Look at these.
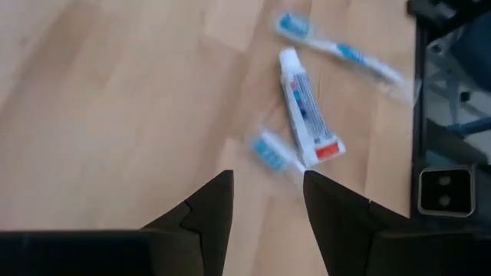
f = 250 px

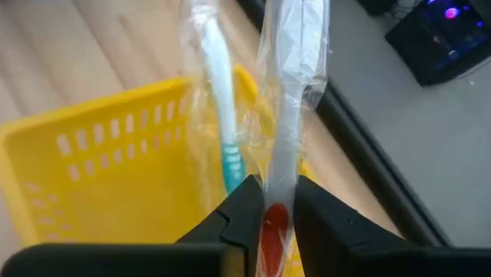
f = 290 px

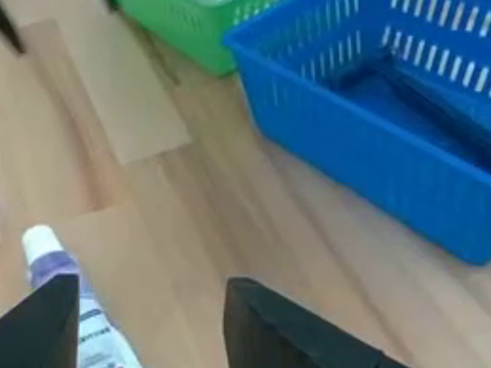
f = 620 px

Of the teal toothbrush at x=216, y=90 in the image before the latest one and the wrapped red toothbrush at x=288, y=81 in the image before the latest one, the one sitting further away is the teal toothbrush.
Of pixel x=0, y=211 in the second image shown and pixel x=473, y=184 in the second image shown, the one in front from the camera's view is pixel x=0, y=211 in the second image shown.
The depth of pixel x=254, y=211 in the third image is 29.2 centimeters.
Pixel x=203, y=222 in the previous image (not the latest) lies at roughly 6.9 centimeters from the camera.
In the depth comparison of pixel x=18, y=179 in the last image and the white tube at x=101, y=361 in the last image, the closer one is the white tube at x=101, y=361 in the last image.
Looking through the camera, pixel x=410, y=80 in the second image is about 191.4 centimeters away.
